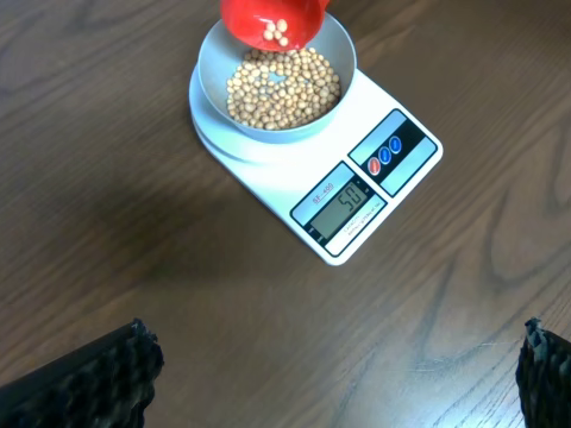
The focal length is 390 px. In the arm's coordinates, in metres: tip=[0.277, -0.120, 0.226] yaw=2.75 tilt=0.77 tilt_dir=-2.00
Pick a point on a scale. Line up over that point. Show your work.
Scale: at (332, 180)
Spot straight below the gripper: (328, 342)
Gap right in the picture ≈ 0.001 m
Gap up in the picture ≈ 0.134 m
Picture right, in the arm's axes = (cos(yaw), sin(yaw)) = (cos(2.75), sin(2.75)) = (-0.924, 0.382)
Picture up, in the arm's axes = (-sin(yaw), cos(yaw)) = (-0.382, -0.924)
Move = gap right · picture right + gap up · picture up = 0.001 · (-0.924, 0.382) + 0.134 · (-0.382, -0.924) = (-0.052, -0.123) m
Goal = tip + move = (0.277, -0.120) + (-0.052, -0.123) = (0.225, -0.243) m
Length of the move = √((-0.052)² + (-0.123)²) = 0.134 m
Lined up before moving (within 0.02 m)? 0.134 ≥ 0.02, so no
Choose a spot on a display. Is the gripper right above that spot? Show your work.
Display: at (351, 197)
Spot straight below the gripper: (328, 342)
Gap right in the picture ≈ 0.018 m
Gap up in the picture ≈ 0.120 m
Picture right, in the arm's axes = (cos(yaw), sin(yaw)) = (cos(2.75), sin(2.75)) = (-0.924, 0.382)
Picture up, in the arm's axes = (-sin(yaw), cos(yaw)) = (-0.382, -0.924)
Move = gap right · picture right + gap up · picture up = 0.018 · (-0.924, 0.382) + 0.120 · (-0.382, -0.924) = (-0.062, -0.104) m
Goal = tip + move = (0.277, -0.120) + (-0.062, -0.104) = (0.215, -0.224) m
Length of the move = √((-0.062)² + (-0.104)²) = 0.121 m
Lined up (within 0.02 m)? 0.121 ≥ 0.02, so no
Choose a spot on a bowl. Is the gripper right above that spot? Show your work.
Bowl: at (221, 54)
Spot straight below the gripper: (328, 342)
Gap right in the picture ≈ -0.092 m
Gap up in the picture ≈ 0.224 m
Picture right, in the arm's axes = (cos(yaw), sin(yaw)) = (cos(2.75), sin(2.75)) = (-0.924, 0.382)
Picture up, in the arm's axes = (-sin(yaw), cos(yaw)) = (-0.382, -0.924)
Move = gap right · picture right + gap up · picture up = -0.092 · (-0.924, 0.382) + 0.224 · (-0.382, -0.924) = (-0.001, -0.242) m
Goal = tip + move = (0.277, -0.120) + (-0.001, -0.242) = (0.276, -0.362) m
Length of the move = √((-0.001)² + (-0.242)²) = 0.242 m
Lined up (within 0.02 m)? 0.242 ≥ 0.02, so no
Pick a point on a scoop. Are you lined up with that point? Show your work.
Scoop: at (239, 19)
Spot straight below the gripper: (328, 342)
Gap right in the picture ≈ -0.063 m
Gap up in the picture ≈ 0.203 m
Picture right, in the arm's axes = (cos(yaw), sin(yaw)) = (cos(2.75), sin(2.75)) = (-0.924, 0.382)
Picture up, in the arm's axes = (-sin(yaw), cos(yaw)) = (-0.382, -0.924)
Move = gap right · picture right + gap up · picture up = -0.063 · (-0.924, 0.382) + 0.203 · (-0.382, -0.924) = (-0.019, -0.212) m
Goal = tip + move = (0.277, -0.120) + (-0.019, -0.212) = (0.258, -0.332) m
Length of the move = √((-0.019)² + (-0.212)²) = 0.213 m
Lined up (within 0.02 m)? 0.213 ≥ 0.02, so no
